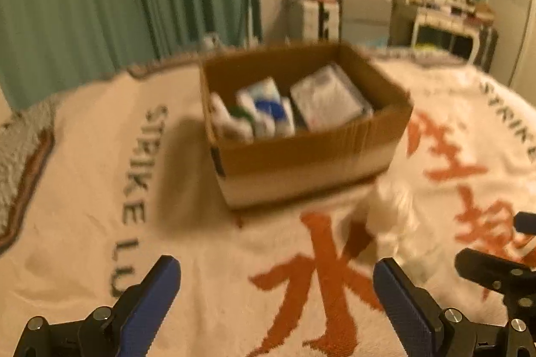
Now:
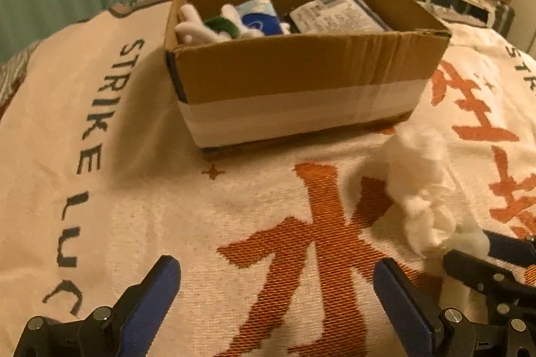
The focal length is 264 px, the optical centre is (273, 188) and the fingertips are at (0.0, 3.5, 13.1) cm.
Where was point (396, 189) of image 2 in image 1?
[373, 230]
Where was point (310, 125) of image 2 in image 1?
[309, 186]
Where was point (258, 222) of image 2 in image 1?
[276, 258]
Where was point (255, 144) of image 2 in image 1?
[270, 202]
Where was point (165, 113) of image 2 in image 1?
[197, 177]
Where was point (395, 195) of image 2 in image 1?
[373, 234]
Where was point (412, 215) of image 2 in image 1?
[384, 247]
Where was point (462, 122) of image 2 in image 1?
[433, 166]
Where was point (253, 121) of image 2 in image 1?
[269, 188]
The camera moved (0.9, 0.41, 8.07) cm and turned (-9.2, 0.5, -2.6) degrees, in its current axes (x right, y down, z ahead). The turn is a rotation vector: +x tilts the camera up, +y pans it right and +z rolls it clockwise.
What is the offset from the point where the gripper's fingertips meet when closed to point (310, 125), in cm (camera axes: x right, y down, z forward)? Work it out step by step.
Match in image 1: (309, 186)
Lens distortion: too large to triangulate
Estimated depth ≈ 20.0 cm
Right of the camera = (x - centre x) · depth / focal length = (310 - 273) · 20.0 / 264 = 2.8 cm
Down from the camera = (y - centre y) · depth / focal length = (125 - 188) · 20.0 / 264 = -4.8 cm
Offset = (right, down, depth) - fingertips = (2.8, -4.8, 20.0) - (0.0, 3.5, 13.1) = (2.8, -8.3, 6.9) cm
If I closed now, would that point be between the fingertips? no
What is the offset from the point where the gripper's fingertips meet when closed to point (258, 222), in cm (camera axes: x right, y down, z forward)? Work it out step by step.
Match in image 1: (276, 258)
Lens distortion: small
With the camera's turn undone = (276, 258) rotated by (9.2, -0.5, 2.6) degrees = (271, 214)
Shift in x = 271 - 258 = 13 px
Pixels from centre = 271 - 273 = -2 px
Depth = (focal length · move right - pixels from centre · move ahead) / shift = (264 · 0.9 - (-2) · 8.07) / 13 = (237.6 - (-16.14)) / 13 = 253.74 / 13 = 19.5 cm
Right of the camera = (x - centre x) · depth / focal length = (258 - 273) · 19.5 / 264 = -1.1 cm
Down from the camera = (y - centre y) · depth / focal length = (222 - 188) · 19.5 / 264 = 2.5 cm
Offset = (right, down, depth) - fingertips = (-1.1, 2.5, 19.5) - (0.0, 3.5, 13.1) = (-1.1, -1.0, 6.4) cm
If I closed now, would that point be between the fingertips? no
